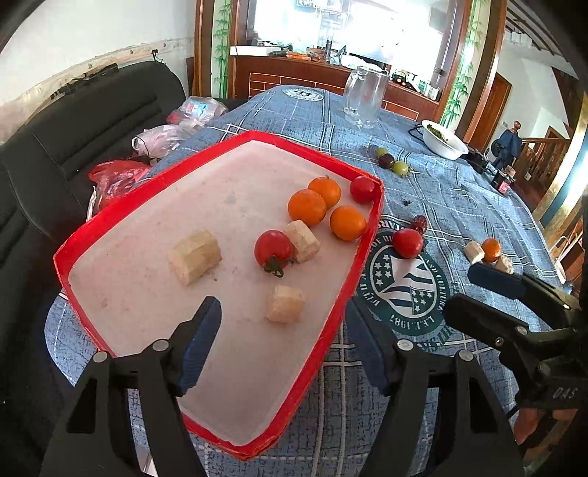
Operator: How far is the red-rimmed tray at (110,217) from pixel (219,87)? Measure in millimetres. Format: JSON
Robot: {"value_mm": 1532}
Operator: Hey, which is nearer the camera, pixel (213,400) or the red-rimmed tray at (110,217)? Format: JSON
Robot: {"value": "pixel (213,400)"}
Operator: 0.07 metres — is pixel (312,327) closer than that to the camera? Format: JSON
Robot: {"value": false}
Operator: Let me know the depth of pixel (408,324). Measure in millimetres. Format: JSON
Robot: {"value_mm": 167}
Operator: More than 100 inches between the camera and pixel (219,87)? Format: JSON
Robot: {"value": false}
